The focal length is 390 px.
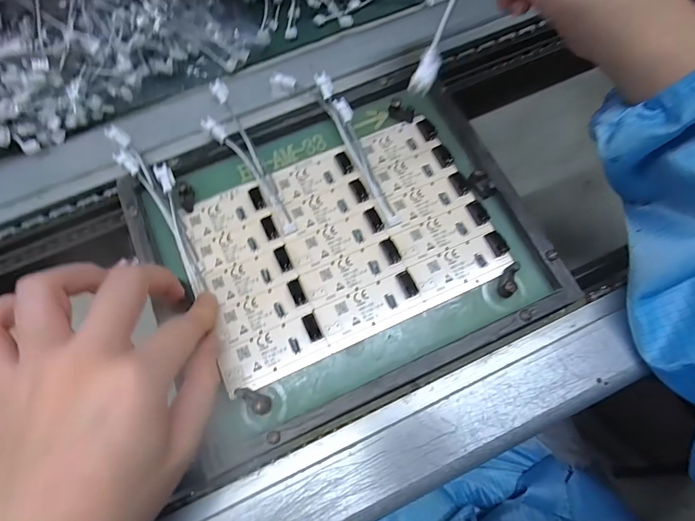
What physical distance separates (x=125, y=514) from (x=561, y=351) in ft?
0.748

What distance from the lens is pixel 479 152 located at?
10.75 inches

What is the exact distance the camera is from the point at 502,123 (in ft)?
1.348

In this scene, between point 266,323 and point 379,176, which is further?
point 379,176

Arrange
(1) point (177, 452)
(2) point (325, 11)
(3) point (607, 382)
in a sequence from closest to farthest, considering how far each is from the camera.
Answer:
(1) point (177, 452) → (3) point (607, 382) → (2) point (325, 11)

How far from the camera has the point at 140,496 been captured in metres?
0.159

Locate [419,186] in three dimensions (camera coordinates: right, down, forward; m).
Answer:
(0.050, -0.052, 0.274)

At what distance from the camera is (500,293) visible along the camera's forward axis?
0.816ft

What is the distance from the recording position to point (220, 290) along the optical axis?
0.827 feet

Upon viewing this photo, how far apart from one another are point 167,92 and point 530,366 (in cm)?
30.5

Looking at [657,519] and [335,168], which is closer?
[335,168]

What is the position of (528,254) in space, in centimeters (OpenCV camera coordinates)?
(11.7, -0.4, 25.5)

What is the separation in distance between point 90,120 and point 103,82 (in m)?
0.031

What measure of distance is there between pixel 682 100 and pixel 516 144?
23.6 cm

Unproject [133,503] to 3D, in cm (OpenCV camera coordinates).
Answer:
(-8.5, 9.6, 15.6)

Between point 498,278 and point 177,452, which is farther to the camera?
point 498,278

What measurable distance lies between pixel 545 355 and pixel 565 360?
0.036 feet

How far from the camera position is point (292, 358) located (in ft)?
0.782

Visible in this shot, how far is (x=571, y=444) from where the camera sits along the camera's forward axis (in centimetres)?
44.3

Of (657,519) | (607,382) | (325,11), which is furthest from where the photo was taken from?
(657,519)

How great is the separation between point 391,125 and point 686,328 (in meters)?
0.215

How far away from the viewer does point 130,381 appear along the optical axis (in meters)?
0.162

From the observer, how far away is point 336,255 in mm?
258
